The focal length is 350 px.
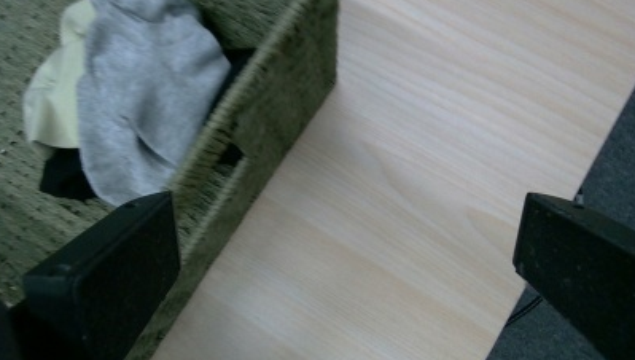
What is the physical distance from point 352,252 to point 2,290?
0.24 meters

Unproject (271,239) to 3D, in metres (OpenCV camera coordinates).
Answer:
(-0.033, 0.043, 0.248)

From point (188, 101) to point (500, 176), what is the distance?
0.698 feet

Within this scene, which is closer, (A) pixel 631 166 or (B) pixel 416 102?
(B) pixel 416 102

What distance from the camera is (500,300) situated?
0.765ft

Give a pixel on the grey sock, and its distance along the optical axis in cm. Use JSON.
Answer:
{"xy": [137, 93], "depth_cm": 18.8}

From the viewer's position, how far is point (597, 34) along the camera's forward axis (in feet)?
0.82

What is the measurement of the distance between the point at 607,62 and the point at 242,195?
27.1 cm

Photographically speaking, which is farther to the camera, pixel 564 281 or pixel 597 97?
pixel 597 97

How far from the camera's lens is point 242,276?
0.25 meters

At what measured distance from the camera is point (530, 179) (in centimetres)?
24.1

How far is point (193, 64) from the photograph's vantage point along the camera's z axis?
208 millimetres

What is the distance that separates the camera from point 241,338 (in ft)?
0.80

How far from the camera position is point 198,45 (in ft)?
0.68

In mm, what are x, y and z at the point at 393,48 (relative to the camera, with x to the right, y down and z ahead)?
(57, -98, 258)

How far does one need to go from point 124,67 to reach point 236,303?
17.2 centimetres

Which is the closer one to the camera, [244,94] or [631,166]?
[244,94]

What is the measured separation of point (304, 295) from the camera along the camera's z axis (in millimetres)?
243
